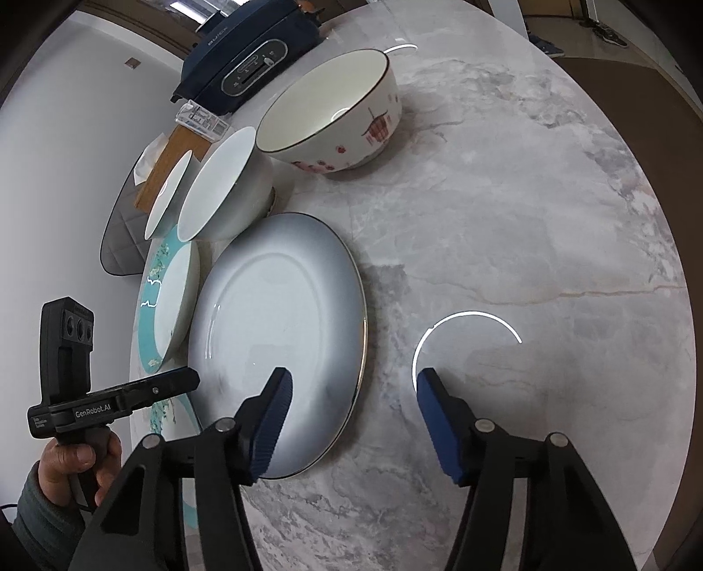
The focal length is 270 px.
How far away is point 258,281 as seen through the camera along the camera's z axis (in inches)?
7.87

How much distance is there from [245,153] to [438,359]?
244 millimetres

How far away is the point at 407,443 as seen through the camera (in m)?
0.121

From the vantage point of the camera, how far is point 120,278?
73.1cm

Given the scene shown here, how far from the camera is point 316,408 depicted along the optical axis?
144 millimetres

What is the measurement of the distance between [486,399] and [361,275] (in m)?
0.096

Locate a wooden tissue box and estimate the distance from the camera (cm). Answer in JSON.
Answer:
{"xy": [175, 149], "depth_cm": 40.0}

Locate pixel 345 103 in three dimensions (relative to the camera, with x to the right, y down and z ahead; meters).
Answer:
(-0.006, -0.173, 0.184)

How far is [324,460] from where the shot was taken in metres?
0.141

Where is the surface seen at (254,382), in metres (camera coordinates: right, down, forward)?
(-0.070, 0.056, 0.179)

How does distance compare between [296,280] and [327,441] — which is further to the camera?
[296,280]

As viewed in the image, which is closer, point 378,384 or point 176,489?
point 176,489

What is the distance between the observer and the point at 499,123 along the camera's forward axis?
0.126 m

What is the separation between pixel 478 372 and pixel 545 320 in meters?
0.040

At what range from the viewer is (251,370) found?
7.20 inches

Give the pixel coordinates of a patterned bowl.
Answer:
(333, 114)

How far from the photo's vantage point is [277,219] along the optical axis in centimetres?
19.7

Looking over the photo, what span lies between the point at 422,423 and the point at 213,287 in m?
0.214

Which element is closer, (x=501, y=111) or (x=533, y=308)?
(x=533, y=308)

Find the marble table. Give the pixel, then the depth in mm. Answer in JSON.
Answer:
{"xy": [505, 211], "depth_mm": 118}

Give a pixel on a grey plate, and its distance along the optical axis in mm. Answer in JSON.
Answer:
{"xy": [276, 325], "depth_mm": 178}

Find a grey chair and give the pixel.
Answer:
[118,245]

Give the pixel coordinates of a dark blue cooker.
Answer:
[250, 57]
